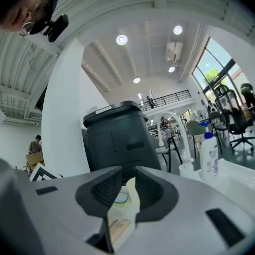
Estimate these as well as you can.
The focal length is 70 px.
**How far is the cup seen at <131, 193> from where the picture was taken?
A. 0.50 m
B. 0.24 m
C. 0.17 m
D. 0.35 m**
B

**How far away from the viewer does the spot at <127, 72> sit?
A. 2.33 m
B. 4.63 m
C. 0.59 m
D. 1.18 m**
B

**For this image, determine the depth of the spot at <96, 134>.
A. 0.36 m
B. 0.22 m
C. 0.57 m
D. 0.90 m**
C

